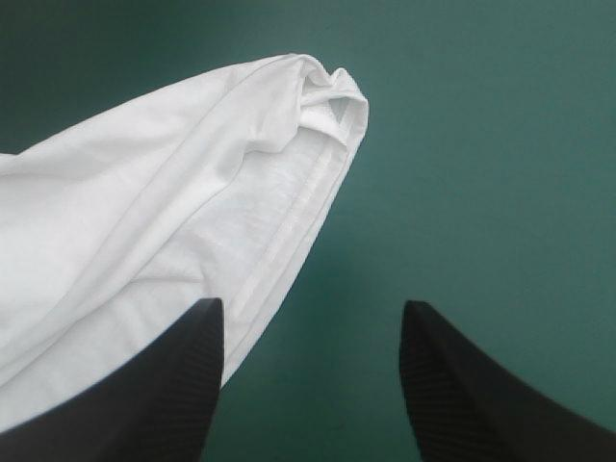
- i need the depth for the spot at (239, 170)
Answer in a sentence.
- Relative to the camera, the spot at (239, 170) sits at a depth of 315 mm.
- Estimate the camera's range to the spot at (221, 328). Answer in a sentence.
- The distance from the camera to the spot at (221, 328) is 121 mm.
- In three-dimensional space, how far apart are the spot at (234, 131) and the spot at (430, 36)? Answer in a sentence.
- The Euclidean distance from the spot at (234, 131) to the spot at (430, 36) measures 149 mm.
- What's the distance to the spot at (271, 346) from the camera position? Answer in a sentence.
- The range from the camera to the spot at (271, 346) is 305 mm.
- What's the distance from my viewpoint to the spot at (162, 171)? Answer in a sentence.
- Looking through the camera, the spot at (162, 171) is about 310 mm away.
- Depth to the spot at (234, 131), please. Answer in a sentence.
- The photo places the spot at (234, 131) at a depth of 313 mm.
